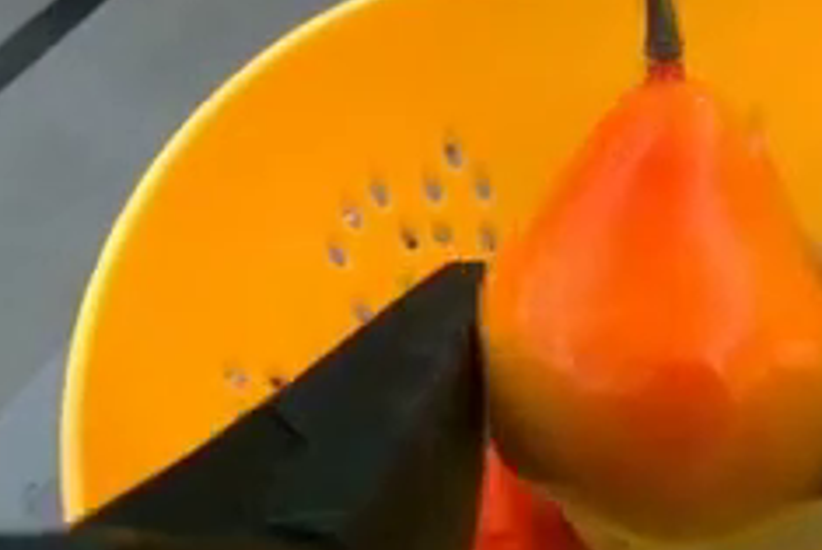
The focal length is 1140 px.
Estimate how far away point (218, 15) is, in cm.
172.7
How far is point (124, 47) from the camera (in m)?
1.672
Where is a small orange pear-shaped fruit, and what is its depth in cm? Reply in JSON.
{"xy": [673, 341], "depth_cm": 7.7}
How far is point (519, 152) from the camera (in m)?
0.209
